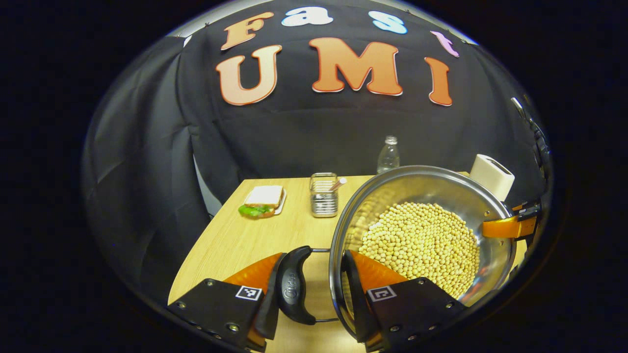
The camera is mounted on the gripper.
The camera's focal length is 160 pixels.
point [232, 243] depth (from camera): 330mm
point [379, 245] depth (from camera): 163mm
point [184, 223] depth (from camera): 558mm
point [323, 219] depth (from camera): 407mm
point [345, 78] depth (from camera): 476mm
